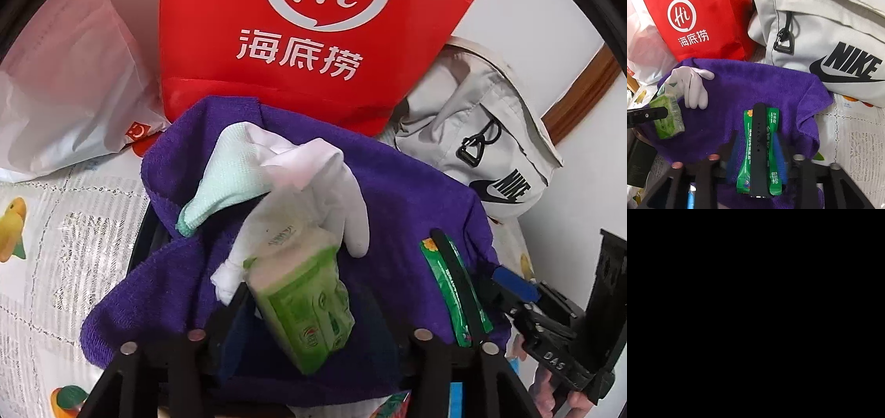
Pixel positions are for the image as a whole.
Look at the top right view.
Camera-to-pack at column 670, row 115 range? roughly 7.0 in
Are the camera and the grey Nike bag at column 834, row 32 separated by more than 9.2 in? no
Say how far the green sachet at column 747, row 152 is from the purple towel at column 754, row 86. roughly 4.6 in
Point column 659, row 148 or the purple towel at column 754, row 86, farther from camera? the purple towel at column 754, row 86
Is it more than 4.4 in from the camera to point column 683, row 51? yes
